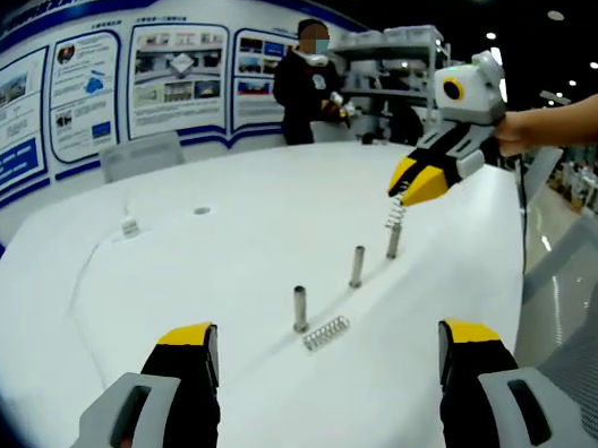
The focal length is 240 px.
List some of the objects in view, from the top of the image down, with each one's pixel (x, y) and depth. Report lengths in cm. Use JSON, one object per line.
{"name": "white storage bin", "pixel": [427, 33], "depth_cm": 173.4}
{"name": "white storage bin", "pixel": [398, 35], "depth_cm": 196.7}
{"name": "white storage bin", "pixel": [373, 36], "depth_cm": 216.9}
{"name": "white storage bin", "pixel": [350, 39], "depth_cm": 238.1}
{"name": "gray mesh chair", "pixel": [323, 131], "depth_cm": 157.1}
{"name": "gray mesh chair", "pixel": [122, 151], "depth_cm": 72.2}
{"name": "small white plug", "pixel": [129, 225], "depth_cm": 34.5}
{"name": "metal cylindrical pin", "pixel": [395, 230], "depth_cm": 34.2}
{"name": "metal cylindrical pin", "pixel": [355, 282], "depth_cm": 29.5}
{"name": "metal cylindrical pin", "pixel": [300, 326], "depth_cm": 22.7}

